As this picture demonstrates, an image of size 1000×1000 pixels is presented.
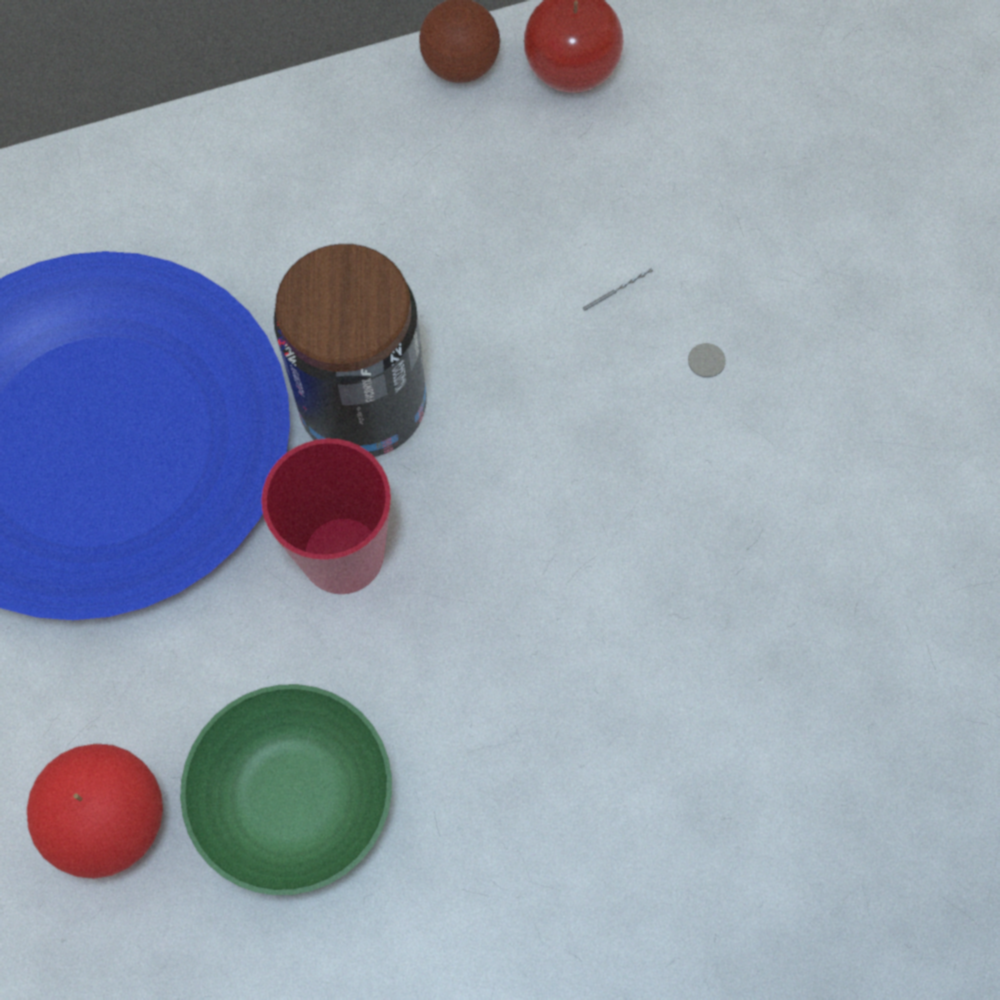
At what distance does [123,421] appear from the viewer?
106.5cm

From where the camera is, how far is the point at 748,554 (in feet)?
3.398

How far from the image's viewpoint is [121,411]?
1068mm

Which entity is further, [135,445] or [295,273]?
[135,445]

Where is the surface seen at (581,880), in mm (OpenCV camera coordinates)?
(48, 224, 964)

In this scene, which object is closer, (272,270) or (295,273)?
(295,273)

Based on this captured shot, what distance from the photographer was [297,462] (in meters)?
0.962

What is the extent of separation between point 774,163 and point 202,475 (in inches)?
17.63

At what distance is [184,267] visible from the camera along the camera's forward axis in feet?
3.555

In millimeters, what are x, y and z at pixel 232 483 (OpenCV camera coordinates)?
(-170, -10, 1041)

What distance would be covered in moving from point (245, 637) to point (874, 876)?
1.332 feet

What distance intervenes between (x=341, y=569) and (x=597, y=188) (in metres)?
0.347

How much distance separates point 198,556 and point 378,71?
0.384 meters

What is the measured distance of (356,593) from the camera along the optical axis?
3.371 ft

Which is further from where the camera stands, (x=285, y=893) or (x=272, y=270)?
(x=272, y=270)

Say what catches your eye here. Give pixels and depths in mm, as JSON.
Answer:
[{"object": "ball", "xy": [459, 40], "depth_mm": 1113}]

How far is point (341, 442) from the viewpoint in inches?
37.55

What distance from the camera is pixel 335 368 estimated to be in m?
0.935
